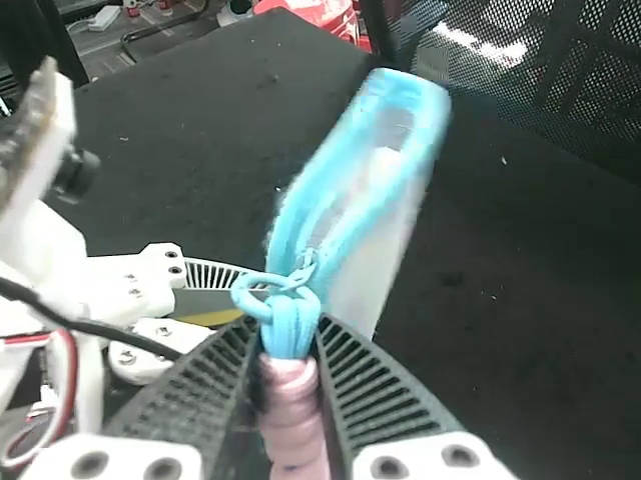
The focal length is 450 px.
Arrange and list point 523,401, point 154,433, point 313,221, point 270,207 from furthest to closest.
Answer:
1. point 270,207
2. point 523,401
3. point 313,221
4. point 154,433

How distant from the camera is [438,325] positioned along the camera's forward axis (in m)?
0.352

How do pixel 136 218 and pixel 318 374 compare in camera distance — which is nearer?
pixel 318 374

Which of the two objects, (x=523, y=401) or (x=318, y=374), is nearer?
(x=318, y=374)

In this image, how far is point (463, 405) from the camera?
0.315 metres

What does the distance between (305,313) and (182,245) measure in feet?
1.072

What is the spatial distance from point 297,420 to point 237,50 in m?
0.592

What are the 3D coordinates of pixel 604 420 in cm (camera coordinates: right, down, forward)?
(19.3, 12.4, 30.2)

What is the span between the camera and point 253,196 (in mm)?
451

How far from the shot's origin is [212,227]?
1.415 feet

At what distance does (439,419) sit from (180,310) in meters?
0.135

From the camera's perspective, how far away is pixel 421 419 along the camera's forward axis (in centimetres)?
8.6

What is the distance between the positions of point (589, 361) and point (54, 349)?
0.337 m

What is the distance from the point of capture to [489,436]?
30.2 cm

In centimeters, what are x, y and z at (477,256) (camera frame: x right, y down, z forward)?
(13.8, 1.8, 38.7)

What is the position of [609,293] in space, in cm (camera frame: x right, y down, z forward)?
(23.0, 4.6, 35.7)

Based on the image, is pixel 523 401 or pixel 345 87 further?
pixel 345 87

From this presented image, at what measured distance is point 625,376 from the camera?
1.043 ft

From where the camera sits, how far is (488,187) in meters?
0.432

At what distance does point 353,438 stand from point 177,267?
5.11 inches

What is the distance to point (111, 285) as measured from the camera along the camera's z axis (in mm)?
165

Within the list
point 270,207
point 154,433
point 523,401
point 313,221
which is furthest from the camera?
point 270,207

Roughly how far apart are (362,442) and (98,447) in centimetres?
4.4
